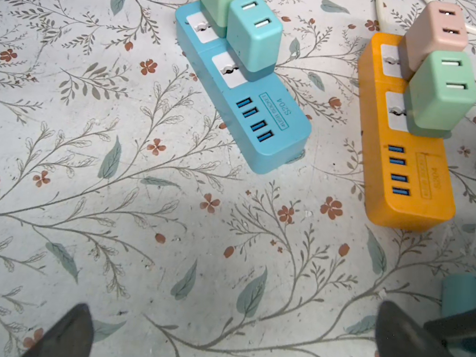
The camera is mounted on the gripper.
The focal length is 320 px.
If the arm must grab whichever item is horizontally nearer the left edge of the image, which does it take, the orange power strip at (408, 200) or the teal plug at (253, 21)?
the teal plug
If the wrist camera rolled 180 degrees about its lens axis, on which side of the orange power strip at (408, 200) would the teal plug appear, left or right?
right
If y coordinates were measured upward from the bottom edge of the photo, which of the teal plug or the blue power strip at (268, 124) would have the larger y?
the teal plug
